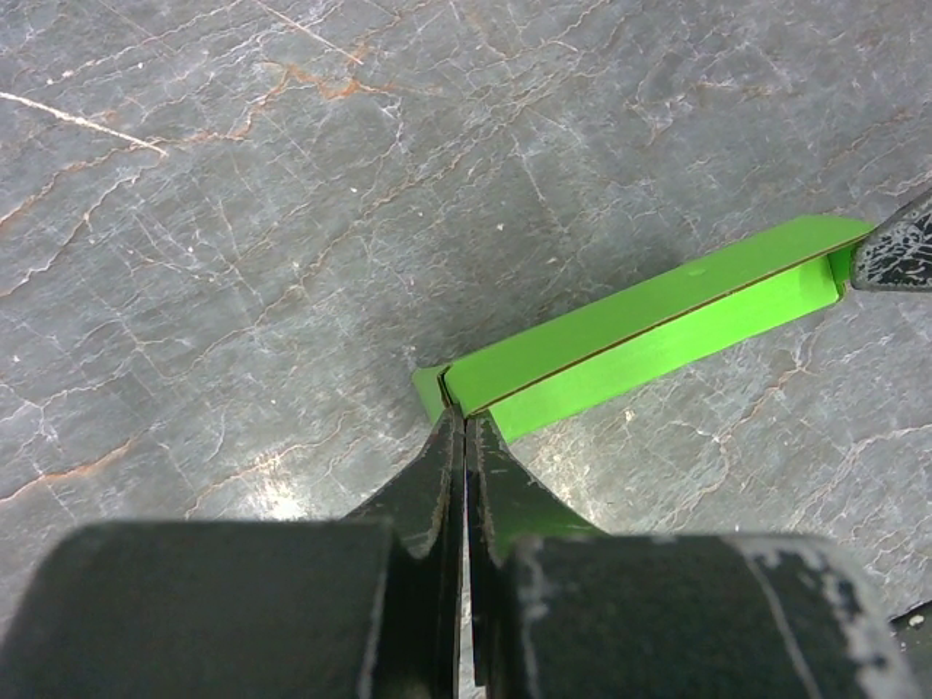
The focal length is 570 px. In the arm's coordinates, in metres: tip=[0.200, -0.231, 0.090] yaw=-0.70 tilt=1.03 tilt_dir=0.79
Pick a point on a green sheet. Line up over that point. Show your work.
Green sheet: pixel (651, 309)
Going straight down, the gripper lands at: (441, 431)
Gap right in the picture ≈ 0.051 m
Gap up in the picture ≈ 0.031 m
Picture right, in the arm's axes = (cos(yaw), sin(yaw)) = (cos(-0.70), sin(-0.70)) = (0.765, -0.644)
Picture up, in the arm's axes = (-sin(yaw), cos(yaw)) = (0.644, 0.765)
Move = gap right × picture right + gap up × picture up = 0.051 × (0.765, -0.644) + 0.031 × (0.644, 0.765) = (0.059, -0.009) m
Goal = tip + move = (0.200, -0.231) + (0.059, -0.009) = (0.259, -0.240) m
Distance to move = √(0.059² + (-0.009)²) = 0.060 m
Lined up before moving (within 0.02 m)? 0.060 ≥ 0.02, so no
